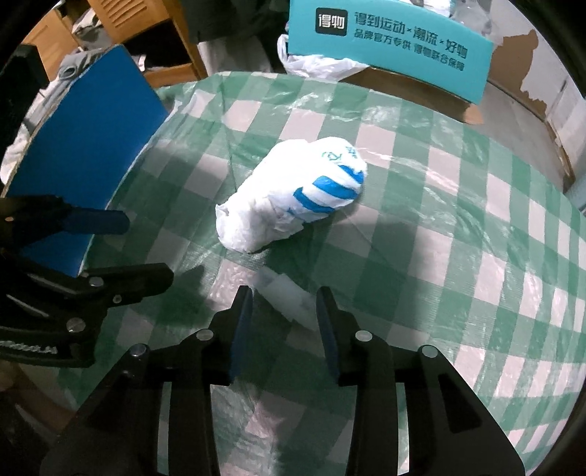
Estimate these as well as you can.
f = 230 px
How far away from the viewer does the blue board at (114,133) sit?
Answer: The camera is separated from the blue board at (114,133) by 15.5 cm.
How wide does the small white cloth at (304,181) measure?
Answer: The small white cloth at (304,181) measures 4.1 cm across.
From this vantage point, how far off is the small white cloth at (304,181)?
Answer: The small white cloth at (304,181) lies at roughly 10.4 cm from the camera.
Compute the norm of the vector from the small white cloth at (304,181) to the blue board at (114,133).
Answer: From the small white cloth at (304,181) to the blue board at (114,133) it is 19.4 cm.
